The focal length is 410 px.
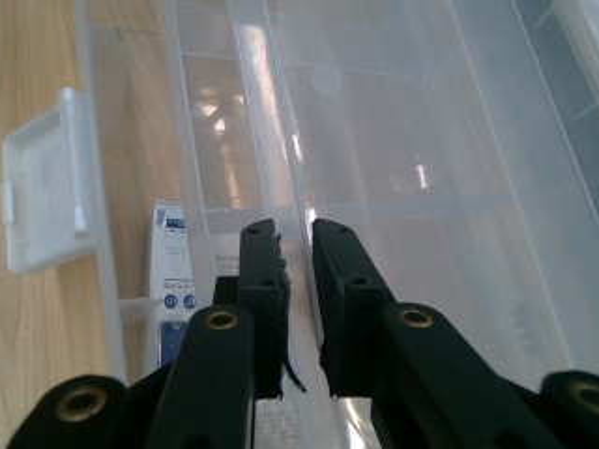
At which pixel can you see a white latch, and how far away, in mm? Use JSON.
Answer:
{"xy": [45, 188], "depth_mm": 175}

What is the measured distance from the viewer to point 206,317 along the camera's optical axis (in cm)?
7.2

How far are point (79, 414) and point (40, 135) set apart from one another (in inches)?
6.68

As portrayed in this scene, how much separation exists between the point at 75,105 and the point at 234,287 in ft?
0.40

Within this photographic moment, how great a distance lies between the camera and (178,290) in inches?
8.37

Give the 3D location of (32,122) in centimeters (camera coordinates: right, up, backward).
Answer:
(-12.3, 4.7, -17.6)

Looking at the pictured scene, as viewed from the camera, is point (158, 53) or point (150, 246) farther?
point (158, 53)

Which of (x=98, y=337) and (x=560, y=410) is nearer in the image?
(x=560, y=410)

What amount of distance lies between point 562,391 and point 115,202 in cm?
24.6

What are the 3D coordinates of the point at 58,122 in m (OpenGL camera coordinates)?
(-0.108, 0.046, -0.173)

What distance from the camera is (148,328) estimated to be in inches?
8.05

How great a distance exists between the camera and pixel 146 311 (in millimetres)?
205

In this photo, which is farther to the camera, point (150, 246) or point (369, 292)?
point (150, 246)

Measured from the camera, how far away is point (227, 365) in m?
0.06

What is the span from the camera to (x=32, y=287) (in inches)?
8.37

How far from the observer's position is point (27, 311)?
0.682 ft

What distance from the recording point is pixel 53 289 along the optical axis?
8.56 inches
